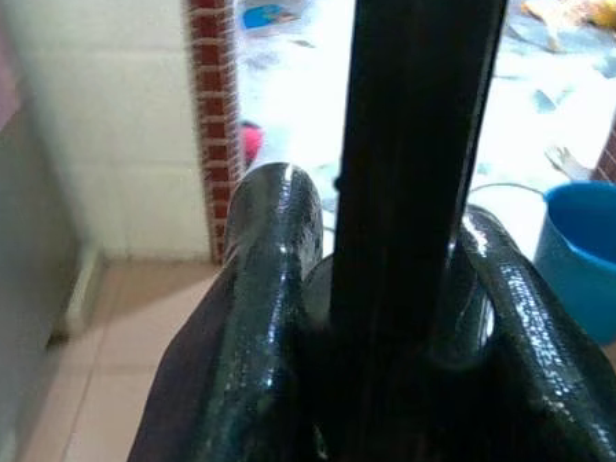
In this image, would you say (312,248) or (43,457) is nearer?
(312,248)

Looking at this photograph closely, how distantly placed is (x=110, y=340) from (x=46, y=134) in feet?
1.30

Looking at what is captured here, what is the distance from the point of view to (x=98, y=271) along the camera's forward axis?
1.16m

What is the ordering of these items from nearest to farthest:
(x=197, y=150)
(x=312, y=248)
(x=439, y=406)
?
1. (x=439, y=406)
2. (x=312, y=248)
3. (x=197, y=150)

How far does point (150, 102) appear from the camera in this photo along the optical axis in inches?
39.12

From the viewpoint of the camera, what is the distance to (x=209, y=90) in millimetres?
973

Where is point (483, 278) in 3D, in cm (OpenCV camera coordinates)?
(2.2, 0.6, 7.0)

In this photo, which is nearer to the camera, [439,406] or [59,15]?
[439,406]

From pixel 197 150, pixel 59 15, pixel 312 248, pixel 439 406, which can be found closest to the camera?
pixel 439 406

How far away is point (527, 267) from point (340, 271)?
0.093 feet

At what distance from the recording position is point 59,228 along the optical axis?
40.17 inches

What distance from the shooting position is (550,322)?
2.47 inches

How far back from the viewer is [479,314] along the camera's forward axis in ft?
0.21

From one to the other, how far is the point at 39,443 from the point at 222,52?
691 millimetres

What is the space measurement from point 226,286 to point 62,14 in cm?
97.9

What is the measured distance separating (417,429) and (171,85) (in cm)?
98.1

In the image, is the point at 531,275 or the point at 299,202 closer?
the point at 531,275

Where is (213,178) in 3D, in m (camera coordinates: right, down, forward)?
(-0.182, -0.103, 1.100)

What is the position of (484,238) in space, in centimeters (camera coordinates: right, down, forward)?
(2.4, 0.1, 7.6)

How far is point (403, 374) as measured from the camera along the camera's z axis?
59 millimetres

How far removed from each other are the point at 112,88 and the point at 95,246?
370mm

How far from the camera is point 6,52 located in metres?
0.83

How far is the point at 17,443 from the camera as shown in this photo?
90.2 cm
